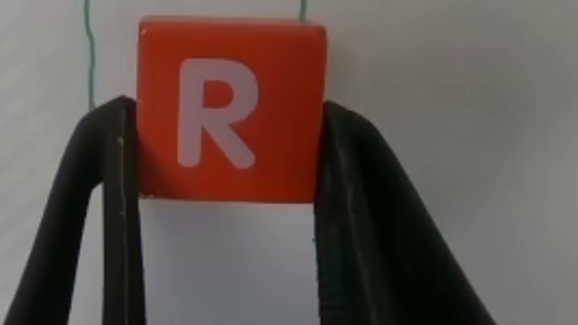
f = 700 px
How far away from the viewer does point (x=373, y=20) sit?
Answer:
0.140 m
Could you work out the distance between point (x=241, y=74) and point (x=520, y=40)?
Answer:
0.061 m
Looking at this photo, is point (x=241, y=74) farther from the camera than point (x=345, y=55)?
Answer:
no
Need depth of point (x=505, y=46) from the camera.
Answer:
0.146 m
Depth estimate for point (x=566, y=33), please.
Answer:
0.147 m
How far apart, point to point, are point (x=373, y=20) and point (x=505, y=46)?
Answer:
0.027 m
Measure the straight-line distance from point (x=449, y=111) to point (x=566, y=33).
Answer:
0.027 m
